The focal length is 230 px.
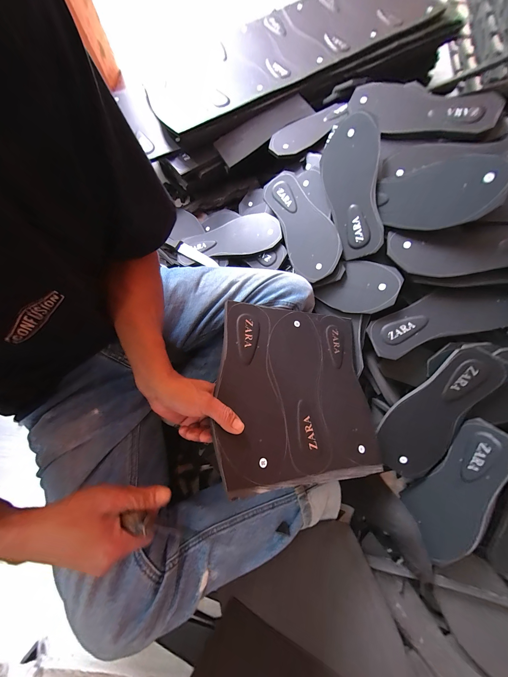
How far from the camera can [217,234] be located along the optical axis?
1.798ft

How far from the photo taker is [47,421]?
35.1 centimetres

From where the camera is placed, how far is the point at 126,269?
1.039ft

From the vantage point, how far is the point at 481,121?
382 millimetres

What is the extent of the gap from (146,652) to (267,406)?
1.590 feet

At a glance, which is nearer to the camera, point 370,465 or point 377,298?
point 370,465

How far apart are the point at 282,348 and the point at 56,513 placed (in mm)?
318

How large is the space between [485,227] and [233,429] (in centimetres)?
50.4

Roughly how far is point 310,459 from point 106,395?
329 mm

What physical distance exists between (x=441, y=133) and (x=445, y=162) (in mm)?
81

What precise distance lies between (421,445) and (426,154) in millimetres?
503

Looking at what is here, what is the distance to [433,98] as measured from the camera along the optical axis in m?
0.411

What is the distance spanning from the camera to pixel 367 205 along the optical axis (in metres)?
0.426

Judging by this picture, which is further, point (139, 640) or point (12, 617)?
point (12, 617)

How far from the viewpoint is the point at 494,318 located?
37.7 centimetres

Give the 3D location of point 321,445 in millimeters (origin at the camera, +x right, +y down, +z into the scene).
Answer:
(98, 156, 336)

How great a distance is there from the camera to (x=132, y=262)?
323mm

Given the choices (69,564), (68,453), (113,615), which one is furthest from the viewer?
(68,453)

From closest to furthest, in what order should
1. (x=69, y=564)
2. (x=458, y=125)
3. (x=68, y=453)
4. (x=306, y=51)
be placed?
1. (x=69, y=564)
2. (x=68, y=453)
3. (x=458, y=125)
4. (x=306, y=51)

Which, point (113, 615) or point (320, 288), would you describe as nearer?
point (113, 615)

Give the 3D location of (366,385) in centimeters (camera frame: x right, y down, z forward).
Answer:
(23.2, 9.6, 47.2)

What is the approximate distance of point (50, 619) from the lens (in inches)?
15.89

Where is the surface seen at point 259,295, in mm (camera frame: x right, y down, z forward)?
(10, -78, 411)
